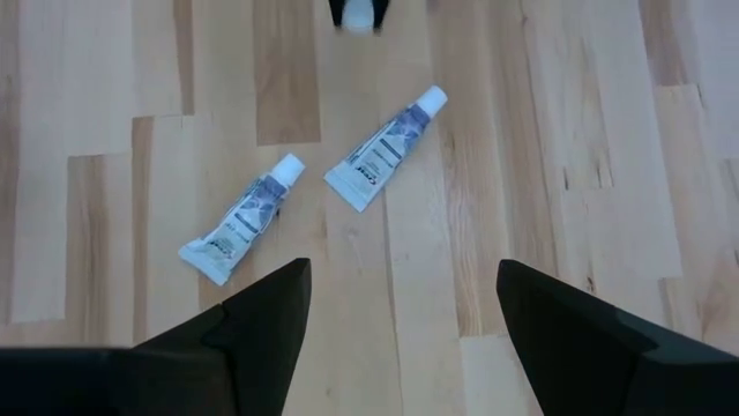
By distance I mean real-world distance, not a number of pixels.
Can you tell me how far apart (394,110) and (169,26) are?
7.04 inches

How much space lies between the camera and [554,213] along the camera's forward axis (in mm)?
279

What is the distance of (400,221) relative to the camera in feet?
0.89

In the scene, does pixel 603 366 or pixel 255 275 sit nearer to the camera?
pixel 603 366

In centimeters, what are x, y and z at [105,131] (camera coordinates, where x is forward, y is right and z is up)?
(26.5, -18.8, 5.7)

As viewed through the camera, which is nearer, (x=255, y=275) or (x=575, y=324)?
(x=575, y=324)

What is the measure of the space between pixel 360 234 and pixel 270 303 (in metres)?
0.19

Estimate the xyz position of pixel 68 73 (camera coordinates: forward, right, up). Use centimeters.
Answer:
(26.8, -21.7, 9.9)

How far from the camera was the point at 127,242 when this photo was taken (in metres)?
0.26

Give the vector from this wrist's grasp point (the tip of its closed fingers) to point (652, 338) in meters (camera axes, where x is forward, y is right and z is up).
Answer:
(-0.047, 0.037, -0.003)

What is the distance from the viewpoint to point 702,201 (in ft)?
0.94

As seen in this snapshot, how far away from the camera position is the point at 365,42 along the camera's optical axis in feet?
0.94

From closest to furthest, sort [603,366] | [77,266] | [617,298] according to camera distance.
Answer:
[603,366], [77,266], [617,298]

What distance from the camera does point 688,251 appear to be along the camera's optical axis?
282 millimetres

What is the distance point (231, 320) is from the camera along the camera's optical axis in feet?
0.23

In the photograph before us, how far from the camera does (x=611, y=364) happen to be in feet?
0.21

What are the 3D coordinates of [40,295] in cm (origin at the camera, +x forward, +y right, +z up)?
(24.9, -22.0, -5.7)

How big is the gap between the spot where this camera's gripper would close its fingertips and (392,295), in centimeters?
16.1

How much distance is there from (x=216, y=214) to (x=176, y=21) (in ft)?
0.49

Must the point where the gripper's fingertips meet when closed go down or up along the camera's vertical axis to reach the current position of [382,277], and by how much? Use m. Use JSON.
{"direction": "down", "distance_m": 0.029}

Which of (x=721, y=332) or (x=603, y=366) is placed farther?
(x=721, y=332)

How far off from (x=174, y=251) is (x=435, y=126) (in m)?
0.21

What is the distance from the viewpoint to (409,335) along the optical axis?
0.859 feet

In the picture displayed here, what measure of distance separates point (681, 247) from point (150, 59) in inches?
16.59

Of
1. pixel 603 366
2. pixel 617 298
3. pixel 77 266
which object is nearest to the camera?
pixel 603 366

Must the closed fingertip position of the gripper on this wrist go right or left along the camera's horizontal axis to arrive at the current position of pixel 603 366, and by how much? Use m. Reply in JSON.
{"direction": "right", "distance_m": 0.030}
